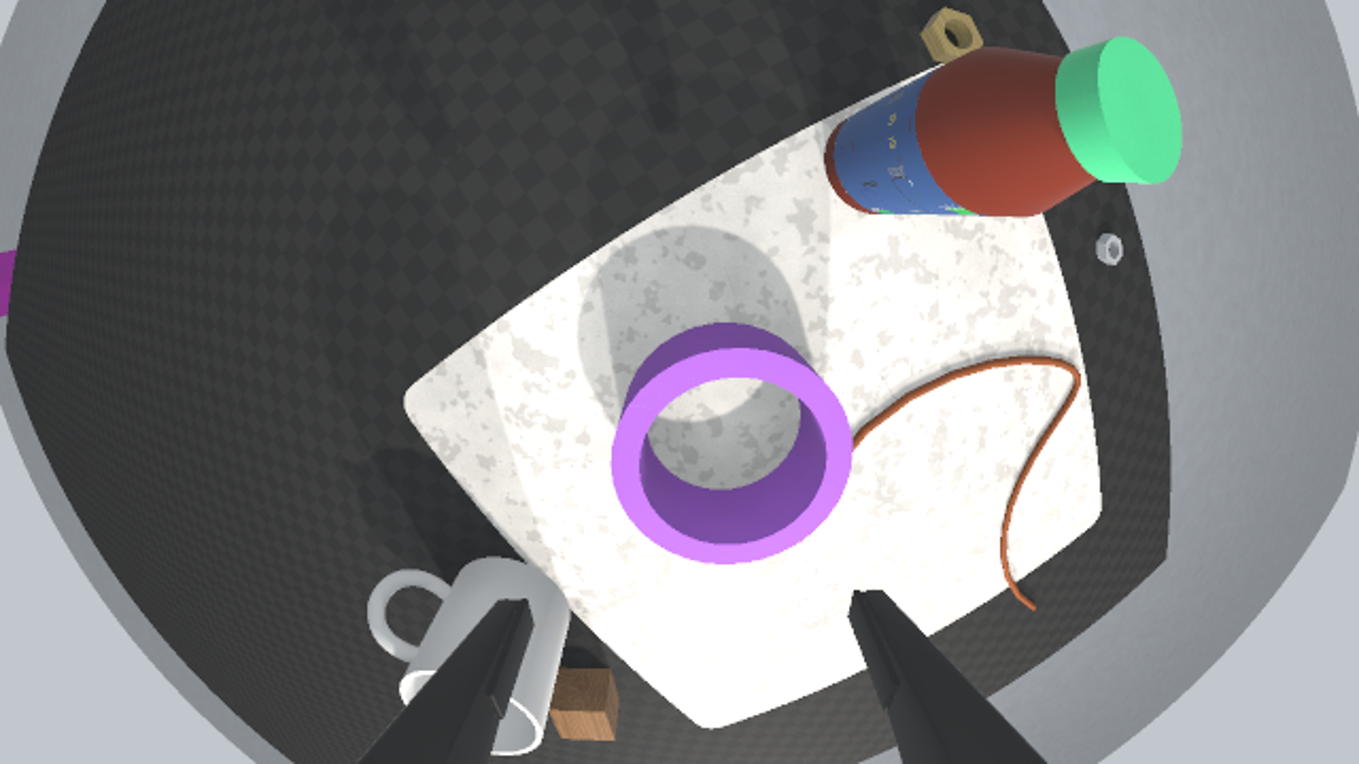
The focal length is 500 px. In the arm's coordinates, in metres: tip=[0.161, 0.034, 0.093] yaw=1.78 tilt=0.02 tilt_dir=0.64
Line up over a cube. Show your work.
Cube: at (585, 703)
Spot straight below the gripper: (683, 410)
Gap right in the image ≈ -0.068 m
Gap up in the image ≈ -0.191 m
Image right, in the arm's axes = (cos(yaw), sin(yaw)) = (cos(1.78), sin(1.78)) = (-0.208, 0.978)
Image up, in the arm's axes = (-sin(yaw), cos(yaw)) = (-0.978, -0.208)
Move = gap right · image right + gap up · image up = -0.068 · (-0.208, 0.978) + (-0.191) · (-0.978, -0.208) = (0.201, -0.027) m
New position = tip + move = (0.161, 0.034) + (0.201, -0.027) = (0.362, 0.007) m
Length of the move = √(0.201² + (-0.027)²) = 0.203 m
Lined up before the move (within 0.02 m)? 0.203 ≥ 0.02, so no
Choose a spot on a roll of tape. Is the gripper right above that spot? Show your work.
Roll of tape: at (752, 506)
Spot straight below the gripper: (683, 410)
Gap right in the image ≈ 0.031 m
Gap up in the image ≈ -0.042 m
Image right, in the arm's axes = (cos(yaw), sin(yaw)) = (cos(1.78), sin(1.78)) = (-0.208, 0.978)
Image up, in the arm's axes = (-sin(yaw), cos(yaw)) = (-0.978, -0.208)
Move = gap right · image right + gap up · image up = 0.031 · (-0.208, 0.978) + (-0.042) · (-0.978, -0.208) = (0.035, 0.039) m
New position = tip + move = (0.161, 0.034) + (0.035, 0.039) = (0.196, 0.073) m
Length of the move = √(0.035² + 0.039²) = 0.052 m
Lined up (within 0.02 m)? 0.052 ≥ 0.02, so no
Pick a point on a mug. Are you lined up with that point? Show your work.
Mug: at (459, 620)
Spot straight below the gripper: (683, 410)
Gap right in the image ≈ -0.117 m
Gap up in the image ≈ -0.092 m
Image right, in the arm's axes = (cos(yaw), sin(yaw)) = (cos(1.78), sin(1.78)) = (-0.208, 0.978)
Image up, in the arm's axes = (-sin(yaw), cos(yaw)) = (-0.978, -0.208)
Move = gap right · image right + gap up · image up = -0.117 · (-0.208, 0.978) + (-0.092) · (-0.978, -0.208) = (0.114, -0.095) m
New position = tip + move = (0.161, 0.034) + (0.114, -0.095) = (0.275, -0.061) m
Length of the move = √(0.114² + (-0.095)²) = 0.148 m
Lined up (within 0.02 m)? 0.148 ≥ 0.02, so no
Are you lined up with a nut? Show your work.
Nut: at (960, 32)
Spot straight below the gripper: (683, 410)
Gap right in the image ≈ 0.140 m
Gap up in the image ≈ 0.192 m
Image right, in the arm's axes = (cos(yaw), sin(yaw)) = (cos(1.78), sin(1.78)) = (-0.208, 0.978)
Image up, in the arm's axes = (-sin(yaw), cos(yaw)) = (-0.978, -0.208)
Move = gap right · image right + gap up · image up = 0.140 · (-0.208, 0.978) + 0.192 · (-0.978, -0.208) = (-0.217, 0.097) m
New position = tip + move = (0.161, 0.034) + (-0.217, 0.097) = (-0.056, 0.131) m
Length of the move = √((-0.217)² + 0.097²) = 0.238 m
Lined up (within 0.02 m)? 0.238 ≥ 0.02, so no
